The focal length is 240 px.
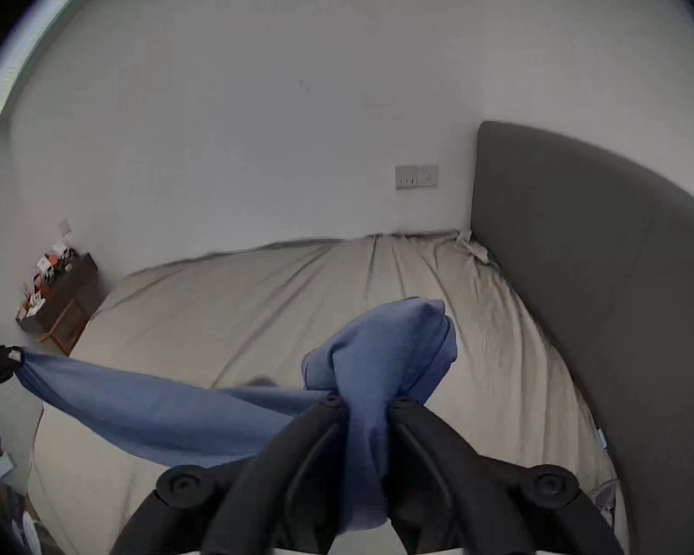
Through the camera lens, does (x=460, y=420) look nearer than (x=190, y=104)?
Yes

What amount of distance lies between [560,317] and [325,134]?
0.96 m

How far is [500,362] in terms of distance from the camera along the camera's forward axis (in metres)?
0.48

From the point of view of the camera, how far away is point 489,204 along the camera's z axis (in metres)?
0.77

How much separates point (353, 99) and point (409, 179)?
0.39 metres

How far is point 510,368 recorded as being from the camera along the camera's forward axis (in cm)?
45.9

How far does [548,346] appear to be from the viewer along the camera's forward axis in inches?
18.57

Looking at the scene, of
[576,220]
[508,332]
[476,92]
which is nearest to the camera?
[576,220]

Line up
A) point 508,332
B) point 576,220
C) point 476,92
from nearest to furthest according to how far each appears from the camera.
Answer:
point 576,220
point 508,332
point 476,92

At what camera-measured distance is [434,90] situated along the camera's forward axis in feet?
2.32

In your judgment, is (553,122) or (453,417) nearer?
(453,417)

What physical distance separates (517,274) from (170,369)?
1.10 meters

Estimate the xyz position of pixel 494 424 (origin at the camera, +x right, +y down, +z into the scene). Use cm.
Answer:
(28.9, 29.3, 36.7)

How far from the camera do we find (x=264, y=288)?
2.744 ft

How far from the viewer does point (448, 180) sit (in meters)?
0.93

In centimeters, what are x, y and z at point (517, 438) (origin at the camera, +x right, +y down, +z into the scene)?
(32.8, 31.4, 32.9)

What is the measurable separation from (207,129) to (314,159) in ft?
1.54

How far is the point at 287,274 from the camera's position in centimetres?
89.2

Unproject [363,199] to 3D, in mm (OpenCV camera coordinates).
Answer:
(66, -325, 989)

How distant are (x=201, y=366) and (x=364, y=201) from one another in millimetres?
846

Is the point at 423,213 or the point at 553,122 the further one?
the point at 423,213

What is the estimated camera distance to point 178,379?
21.21 inches

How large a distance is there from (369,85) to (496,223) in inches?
26.82
